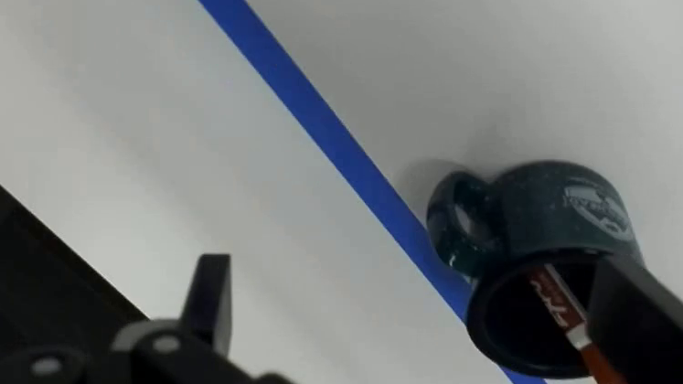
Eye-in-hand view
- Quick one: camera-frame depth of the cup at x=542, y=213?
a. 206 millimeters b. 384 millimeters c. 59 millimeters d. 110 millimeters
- b.
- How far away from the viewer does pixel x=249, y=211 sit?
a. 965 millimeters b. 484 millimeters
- b.
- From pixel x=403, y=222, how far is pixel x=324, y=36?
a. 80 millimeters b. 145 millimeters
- b.
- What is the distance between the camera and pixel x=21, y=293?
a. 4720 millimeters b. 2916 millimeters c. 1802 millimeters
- c.
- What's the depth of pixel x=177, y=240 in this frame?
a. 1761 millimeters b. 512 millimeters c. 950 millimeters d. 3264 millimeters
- b.
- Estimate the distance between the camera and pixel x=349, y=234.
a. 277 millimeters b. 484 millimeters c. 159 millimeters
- b.
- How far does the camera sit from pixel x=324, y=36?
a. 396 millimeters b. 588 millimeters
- a.
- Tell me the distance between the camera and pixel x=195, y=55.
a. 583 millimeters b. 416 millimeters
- b.
